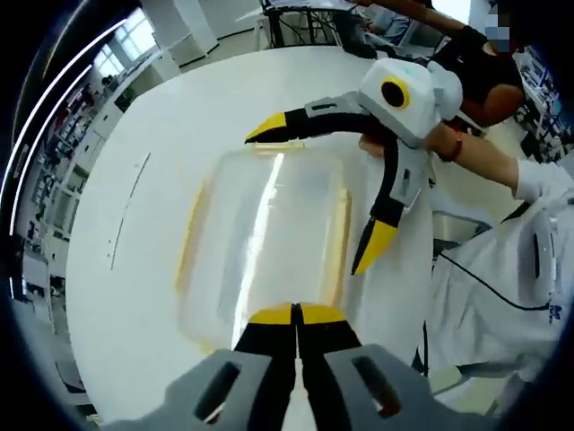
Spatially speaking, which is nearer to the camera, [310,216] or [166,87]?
[310,216]

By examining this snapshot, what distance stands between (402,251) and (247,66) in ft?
1.863

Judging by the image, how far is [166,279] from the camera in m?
0.230

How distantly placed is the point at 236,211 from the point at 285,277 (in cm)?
10.9

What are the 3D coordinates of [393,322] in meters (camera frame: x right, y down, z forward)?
(0.114, 0.121, 0.165)

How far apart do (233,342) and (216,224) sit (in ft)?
0.523

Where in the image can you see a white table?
(117, 180)

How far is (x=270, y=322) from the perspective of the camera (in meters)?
0.081

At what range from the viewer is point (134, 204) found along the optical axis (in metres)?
0.302

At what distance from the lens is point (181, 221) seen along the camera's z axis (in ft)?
0.850

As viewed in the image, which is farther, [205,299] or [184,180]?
[184,180]

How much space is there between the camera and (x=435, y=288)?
0.338 metres

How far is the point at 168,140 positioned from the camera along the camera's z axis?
347mm

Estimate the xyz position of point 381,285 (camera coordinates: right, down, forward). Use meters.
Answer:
(0.099, 0.078, 0.184)

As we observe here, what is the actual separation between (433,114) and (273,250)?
0.708ft

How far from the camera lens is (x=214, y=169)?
281mm

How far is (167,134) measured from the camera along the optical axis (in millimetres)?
359

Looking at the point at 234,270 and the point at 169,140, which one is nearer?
the point at 234,270

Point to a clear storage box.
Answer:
[260, 242]
